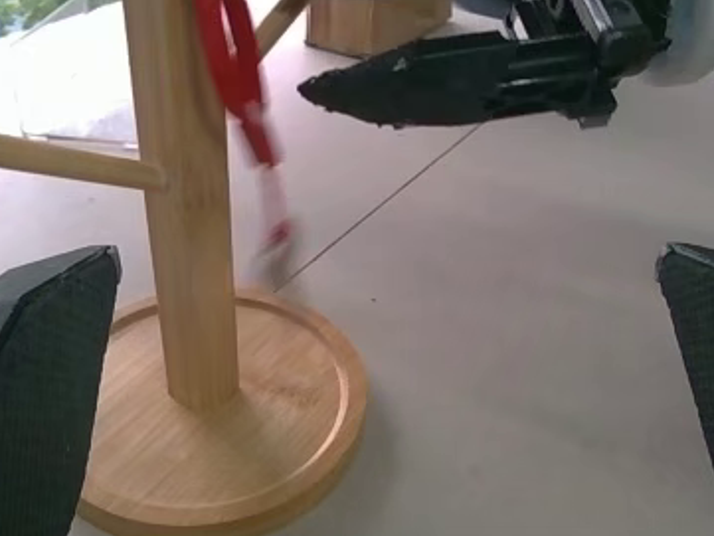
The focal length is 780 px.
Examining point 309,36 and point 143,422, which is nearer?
point 143,422

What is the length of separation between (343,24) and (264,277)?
0.893ft

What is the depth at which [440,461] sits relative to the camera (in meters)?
0.305

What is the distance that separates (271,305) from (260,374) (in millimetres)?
38

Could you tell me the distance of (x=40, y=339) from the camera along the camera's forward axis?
0.245ft

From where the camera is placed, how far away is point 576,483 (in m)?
0.301

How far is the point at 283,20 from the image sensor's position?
240 mm

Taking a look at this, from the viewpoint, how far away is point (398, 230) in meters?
0.440

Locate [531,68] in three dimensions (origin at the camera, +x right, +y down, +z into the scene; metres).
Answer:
(0.049, -0.057, 0.222)

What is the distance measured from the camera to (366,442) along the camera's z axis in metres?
0.311

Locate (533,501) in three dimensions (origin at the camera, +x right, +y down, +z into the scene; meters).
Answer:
(0.064, 0.086, 0.292)

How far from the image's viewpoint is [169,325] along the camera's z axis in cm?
26.9

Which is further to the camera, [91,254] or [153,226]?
[153,226]

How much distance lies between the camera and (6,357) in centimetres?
6.8

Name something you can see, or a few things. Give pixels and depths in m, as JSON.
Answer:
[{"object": "red keychain", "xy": [230, 52], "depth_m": 0.196}]

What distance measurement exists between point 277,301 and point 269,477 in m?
0.094

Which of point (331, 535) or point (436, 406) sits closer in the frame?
point (331, 535)

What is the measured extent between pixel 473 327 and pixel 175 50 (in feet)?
0.718
